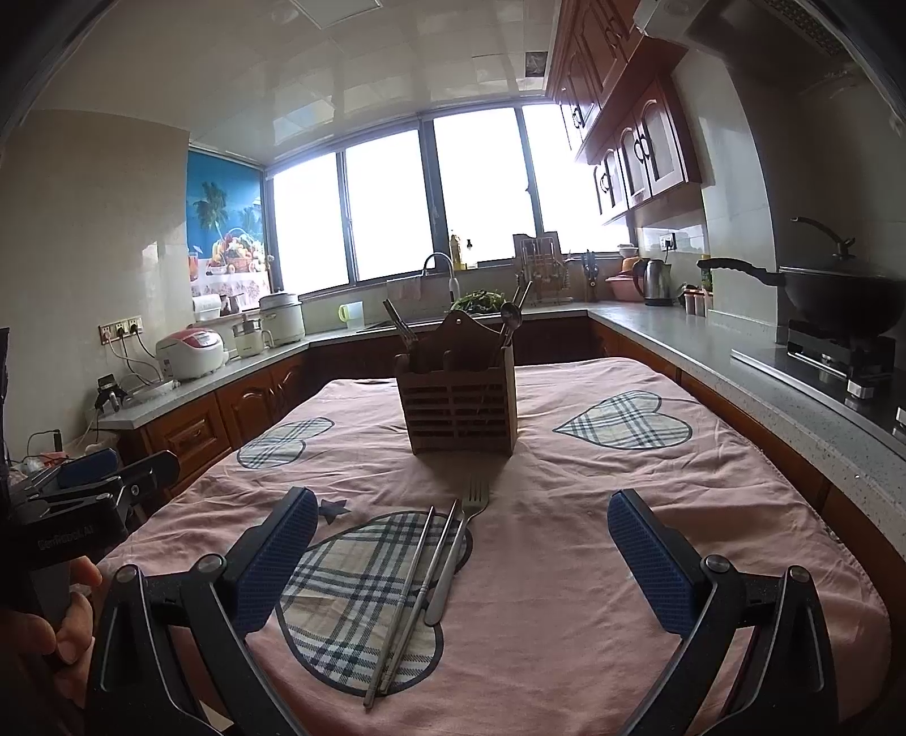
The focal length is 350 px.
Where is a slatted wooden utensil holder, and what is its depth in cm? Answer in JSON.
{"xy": [451, 410], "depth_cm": 45.1}
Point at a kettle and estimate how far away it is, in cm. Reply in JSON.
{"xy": [652, 269], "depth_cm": 141.4}
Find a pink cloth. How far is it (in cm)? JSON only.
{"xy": [555, 642], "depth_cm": 17.8}
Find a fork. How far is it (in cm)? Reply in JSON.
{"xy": [476, 501], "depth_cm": 35.0}
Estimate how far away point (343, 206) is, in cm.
221.6
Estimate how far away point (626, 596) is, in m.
0.198
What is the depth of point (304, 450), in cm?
51.5
